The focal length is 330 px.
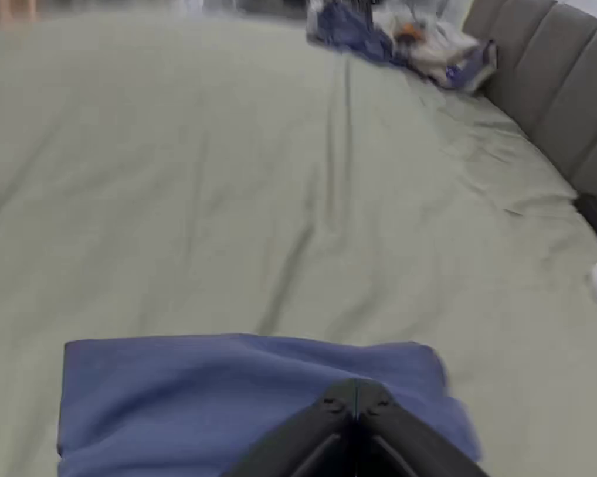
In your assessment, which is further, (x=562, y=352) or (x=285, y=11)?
(x=285, y=11)

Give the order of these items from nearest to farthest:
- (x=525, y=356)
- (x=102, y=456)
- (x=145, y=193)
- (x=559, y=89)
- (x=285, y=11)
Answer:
(x=102, y=456), (x=525, y=356), (x=145, y=193), (x=559, y=89), (x=285, y=11)

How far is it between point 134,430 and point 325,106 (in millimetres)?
452

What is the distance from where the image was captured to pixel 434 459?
5.9cm

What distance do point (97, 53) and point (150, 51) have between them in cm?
11.2

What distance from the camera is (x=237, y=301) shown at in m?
0.233

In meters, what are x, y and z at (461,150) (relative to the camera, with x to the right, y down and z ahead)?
(0.246, -0.137, 0.456)

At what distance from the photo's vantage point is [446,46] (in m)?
0.703

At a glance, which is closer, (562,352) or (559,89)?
(562,352)

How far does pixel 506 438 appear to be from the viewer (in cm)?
17.6

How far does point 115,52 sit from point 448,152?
0.628 metres

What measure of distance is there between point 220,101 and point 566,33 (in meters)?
0.744

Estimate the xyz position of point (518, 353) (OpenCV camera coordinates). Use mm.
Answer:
(181, 99, 226)

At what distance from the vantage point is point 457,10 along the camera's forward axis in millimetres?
2366

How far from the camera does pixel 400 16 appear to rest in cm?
76.2

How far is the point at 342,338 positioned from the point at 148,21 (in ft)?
2.860

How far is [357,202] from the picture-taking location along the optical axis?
327mm

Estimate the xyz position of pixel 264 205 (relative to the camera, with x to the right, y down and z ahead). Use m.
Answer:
(-0.032, -0.030, 0.304)

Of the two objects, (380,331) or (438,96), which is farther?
(438,96)

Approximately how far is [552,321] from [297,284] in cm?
25.0

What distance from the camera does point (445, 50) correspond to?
70.2 cm

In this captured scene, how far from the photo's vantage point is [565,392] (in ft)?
0.653

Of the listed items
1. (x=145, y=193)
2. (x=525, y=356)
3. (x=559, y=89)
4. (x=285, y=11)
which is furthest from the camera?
(x=285, y=11)
